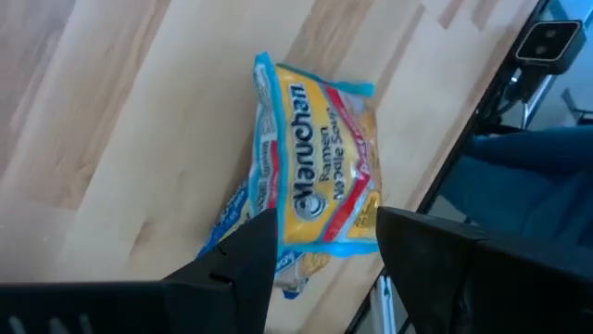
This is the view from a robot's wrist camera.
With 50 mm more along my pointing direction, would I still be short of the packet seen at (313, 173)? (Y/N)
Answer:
Y
